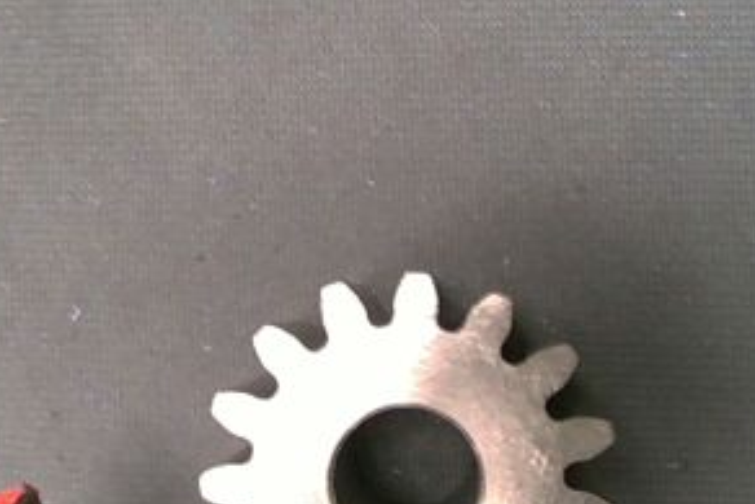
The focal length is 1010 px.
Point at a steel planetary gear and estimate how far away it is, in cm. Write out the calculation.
Pixel: (407, 363)
Opposite edges: (200, 480), (564, 480)
Size in pixels = 564 − 200 = 364 px
Real size ≈ 3.7 cm
Depth = focal length × real size / size in pixels = 1010 × 3.7 / 364 = 10.3 cm
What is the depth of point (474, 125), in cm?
12.4
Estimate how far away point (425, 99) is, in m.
0.124
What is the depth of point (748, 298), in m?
0.121
